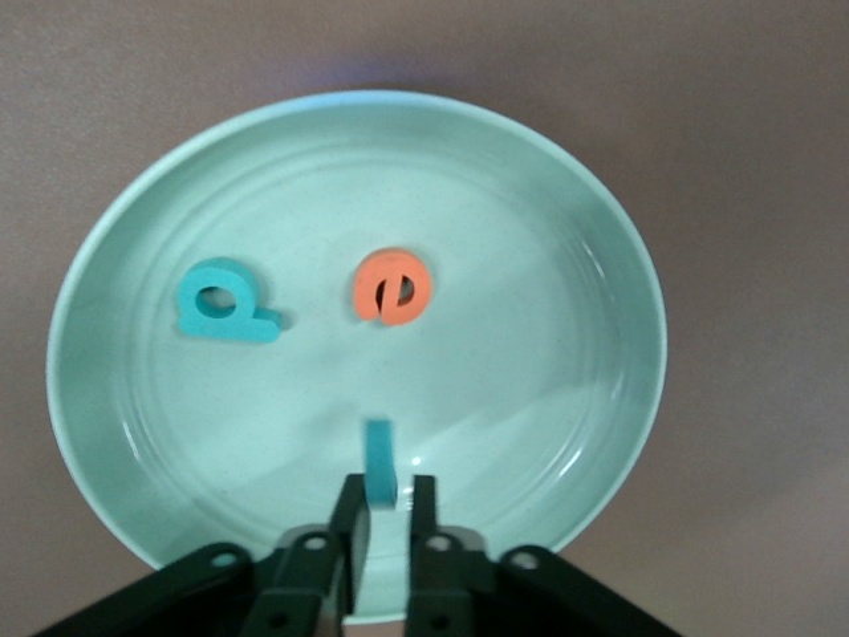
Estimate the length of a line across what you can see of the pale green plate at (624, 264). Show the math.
Real size: about 19.1 cm
Edge pixels: (71, 269), (648, 430)
Size in pixels = sqrt((648 - 71)^2 + (430 - 269)^2) = 599 px
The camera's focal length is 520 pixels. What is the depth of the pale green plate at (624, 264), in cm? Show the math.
Depth = focal length * real size / size in pixels = 520 * 19.1 / 599 = 16.6 cm
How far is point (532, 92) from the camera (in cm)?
16.1
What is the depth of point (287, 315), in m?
0.173
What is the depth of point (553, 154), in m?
0.147
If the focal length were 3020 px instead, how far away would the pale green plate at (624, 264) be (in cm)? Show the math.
Depth = focal length * real size / size in pixels = 3020 * 19.1 / 599 = 96.3 cm
